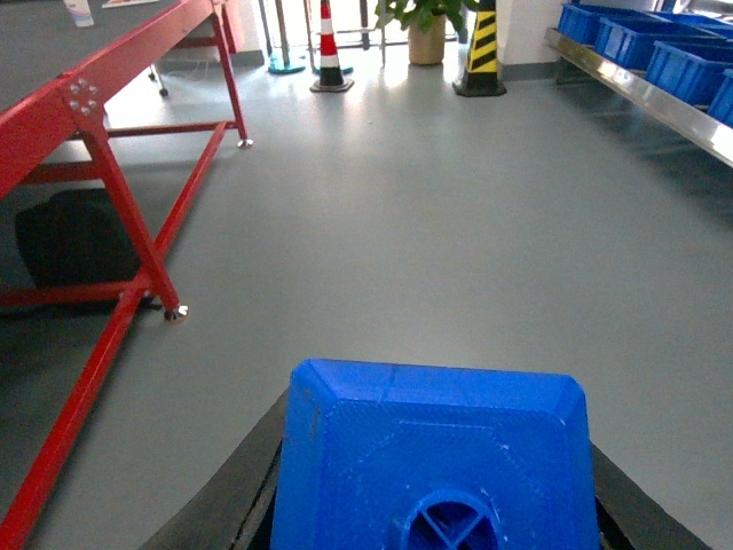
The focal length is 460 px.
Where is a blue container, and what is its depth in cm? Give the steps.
Location: (406, 457)
Edge pixels: (282, 454), (590, 454)
Apparent size = 590 − 282 = 308 px
True size ≈ 4.5 cm
Distance from the camera = focal length × true size / apparent size = 460 × 4.5 / 308 = 6.7 cm
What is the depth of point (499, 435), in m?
0.063
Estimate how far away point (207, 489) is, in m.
0.068
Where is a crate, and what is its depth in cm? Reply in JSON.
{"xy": [624, 42], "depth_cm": 226.3}
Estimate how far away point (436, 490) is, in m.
0.060
